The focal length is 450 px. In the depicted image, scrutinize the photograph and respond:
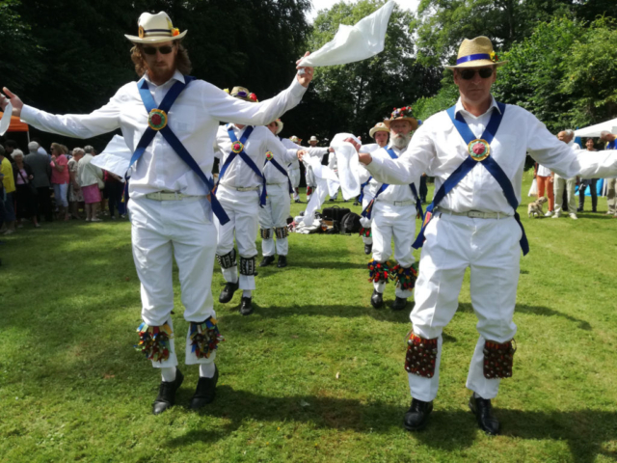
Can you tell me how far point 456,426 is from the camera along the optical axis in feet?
11.1

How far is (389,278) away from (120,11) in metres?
19.5

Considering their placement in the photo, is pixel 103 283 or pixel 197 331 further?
pixel 103 283

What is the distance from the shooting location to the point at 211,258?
3.46 metres

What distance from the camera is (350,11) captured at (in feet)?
147

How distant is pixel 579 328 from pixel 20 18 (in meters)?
20.5

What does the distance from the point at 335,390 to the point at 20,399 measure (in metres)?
2.65

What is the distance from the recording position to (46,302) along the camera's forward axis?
617cm

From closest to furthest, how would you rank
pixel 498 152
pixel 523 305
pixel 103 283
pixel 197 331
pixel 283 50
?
pixel 498 152 → pixel 197 331 → pixel 523 305 → pixel 103 283 → pixel 283 50

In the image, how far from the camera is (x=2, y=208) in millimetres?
9812

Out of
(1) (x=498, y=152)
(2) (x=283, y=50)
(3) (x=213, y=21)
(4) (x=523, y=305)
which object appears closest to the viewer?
(1) (x=498, y=152)

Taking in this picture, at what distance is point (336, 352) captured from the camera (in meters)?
4.64

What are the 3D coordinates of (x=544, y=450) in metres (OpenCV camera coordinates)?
(1.63, 1.51, 3.12)

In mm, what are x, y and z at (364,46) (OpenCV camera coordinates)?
(370, -1211, 2967)

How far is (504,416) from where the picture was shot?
3533 mm

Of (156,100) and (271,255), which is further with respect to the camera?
(271,255)

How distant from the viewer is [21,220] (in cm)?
1254

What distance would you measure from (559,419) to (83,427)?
3.65 metres

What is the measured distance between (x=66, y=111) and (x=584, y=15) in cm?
2833

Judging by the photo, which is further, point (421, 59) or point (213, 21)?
point (421, 59)

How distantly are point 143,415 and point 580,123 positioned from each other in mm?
21160

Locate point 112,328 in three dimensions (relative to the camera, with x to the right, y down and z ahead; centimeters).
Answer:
(-228, 112, 525)

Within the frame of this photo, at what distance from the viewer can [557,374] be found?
4.18 m
